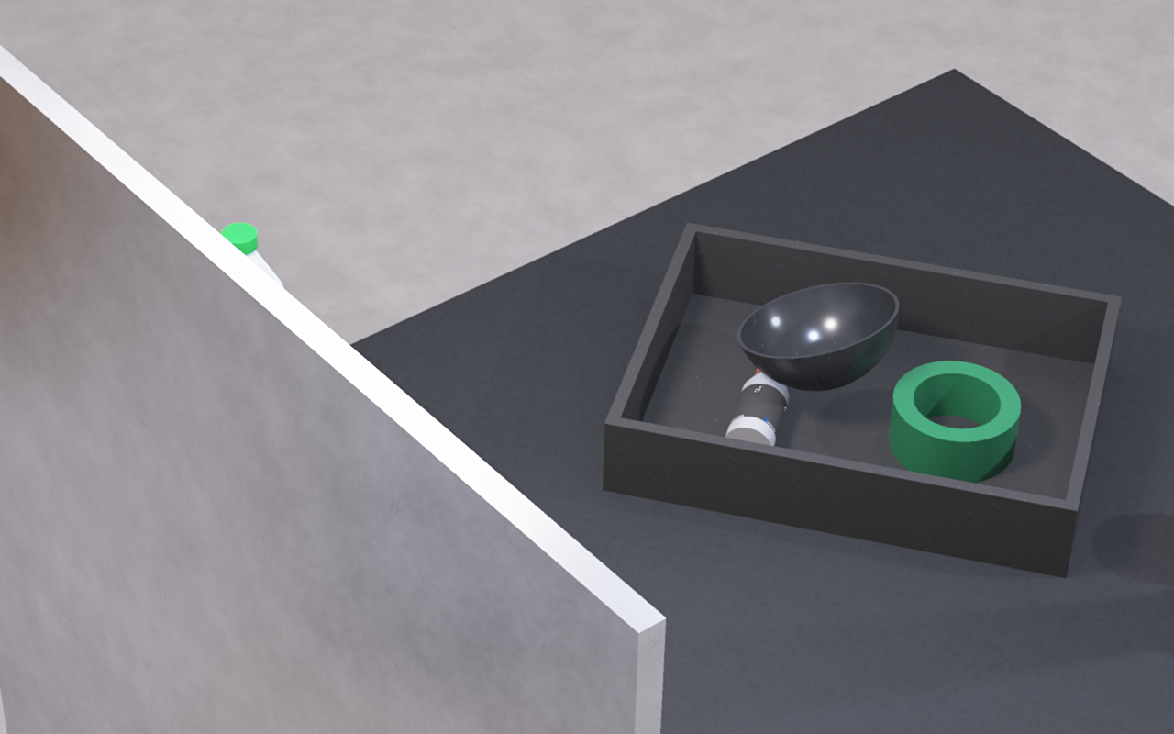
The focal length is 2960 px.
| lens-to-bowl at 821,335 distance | 2.64 meters |
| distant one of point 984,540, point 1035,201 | point 1035,201 |
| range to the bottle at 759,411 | 2.56 meters |
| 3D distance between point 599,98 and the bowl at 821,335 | 1.99 meters |
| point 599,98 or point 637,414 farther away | point 599,98 |
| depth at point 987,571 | 2.47 meters |
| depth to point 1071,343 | 2.68 meters |
